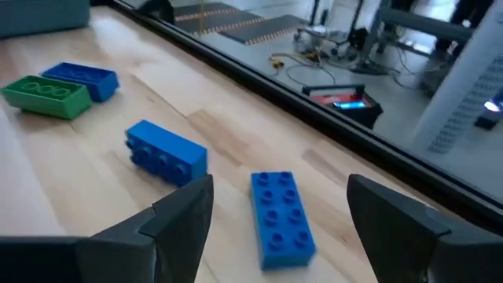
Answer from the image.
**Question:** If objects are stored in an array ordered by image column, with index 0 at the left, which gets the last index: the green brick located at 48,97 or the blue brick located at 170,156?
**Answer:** The blue brick.

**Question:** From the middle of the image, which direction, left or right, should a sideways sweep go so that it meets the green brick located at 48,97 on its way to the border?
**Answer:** Left.

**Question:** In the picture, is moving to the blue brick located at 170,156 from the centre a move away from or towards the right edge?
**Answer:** Away from.

